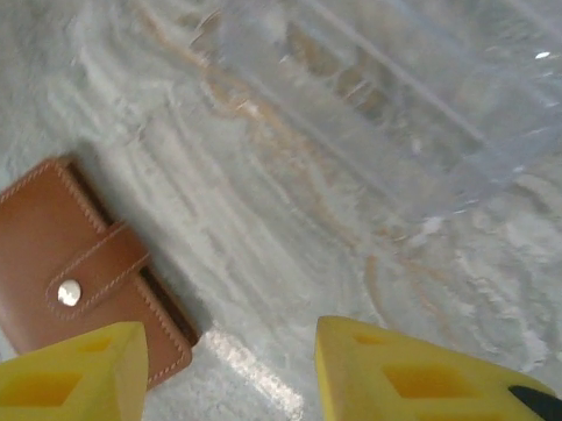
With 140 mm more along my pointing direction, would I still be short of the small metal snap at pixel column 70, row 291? no
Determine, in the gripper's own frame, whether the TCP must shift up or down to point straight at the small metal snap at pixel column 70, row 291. down
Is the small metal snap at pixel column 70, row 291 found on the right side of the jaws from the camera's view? no
